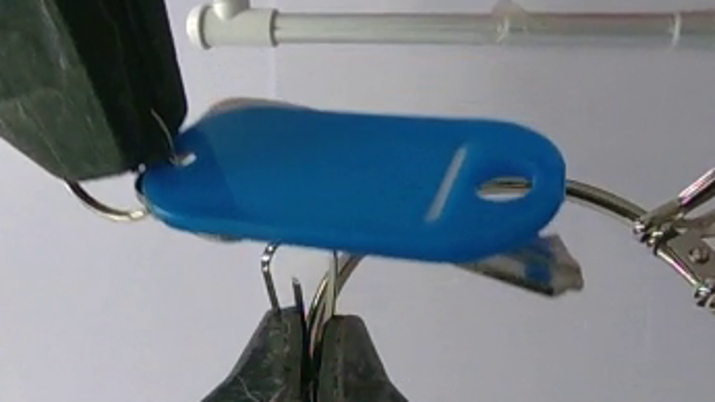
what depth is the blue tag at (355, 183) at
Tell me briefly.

From the lens, the blue tag at (355, 183) is about 0.089 metres away.

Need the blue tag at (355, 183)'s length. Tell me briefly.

The estimate for the length of the blue tag at (355, 183) is 0.046 metres.

